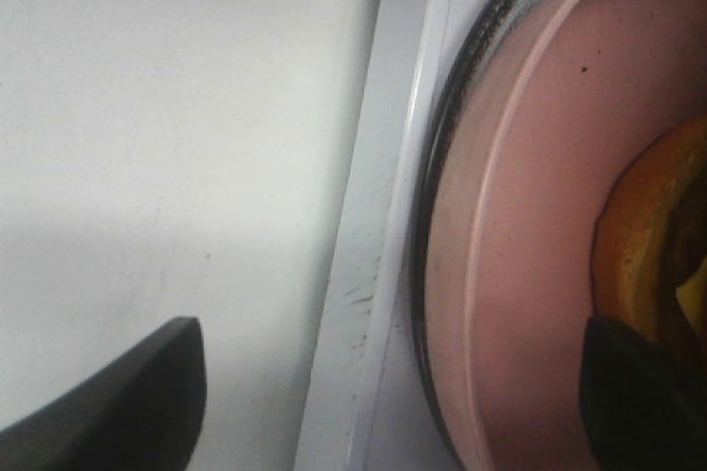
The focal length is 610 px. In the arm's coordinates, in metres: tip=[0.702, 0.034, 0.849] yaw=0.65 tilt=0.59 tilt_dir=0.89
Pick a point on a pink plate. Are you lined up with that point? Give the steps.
Pink plate: pixel (531, 248)
Going straight down, the gripper lands at: (219, 232)
Offset right in the image ≈ 0.095 m
Offset up in the image ≈ -0.008 m
Image right, in the arm's axes = (cos(yaw), sin(yaw)) = (cos(0.65), sin(0.65)) = (0.796, 0.605)
Image up, in the arm's axes = (-sin(yaw), cos(yaw)) = (-0.605, 0.796)
Move = offset right × image right + offset up × image up = 0.095 × (0.796, 0.605) + (-0.008) × (-0.605, 0.796) = (0.080, 0.051) m
New position = tip + move = (0.702, 0.034) + (0.080, 0.051) = (0.782, 0.085) m
Distance to move = √(0.080² + 0.051²) = 0.095 m
Lined up (within 0.02 m)? 0.095 ≥ 0.02, so no
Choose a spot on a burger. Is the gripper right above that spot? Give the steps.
Burger: pixel (654, 237)
Going straight down, the gripper lands at: (219, 232)
Offset right in the image ≈ 0.121 m
Offset up in the image ≈ -0.001 m
Image right, in the arm's axes = (cos(yaw), sin(yaw)) = (cos(0.65), sin(0.65)) = (0.796, 0.605)
Image up, in the arm's axes = (-sin(yaw), cos(yaw)) = (-0.605, 0.796)
Move = offset right × image right + offset up × image up = 0.121 × (0.796, 0.605) + (-0.001) × (-0.605, 0.796) = (0.097, 0.072) m
New position = tip + move = (0.702, 0.034) + (0.097, 0.072) = (0.799, 0.106) m
Distance to move = √(0.097² + 0.072²) = 0.121 m
Lined up (within 0.02 m)? 0.121 ≥ 0.02, so no
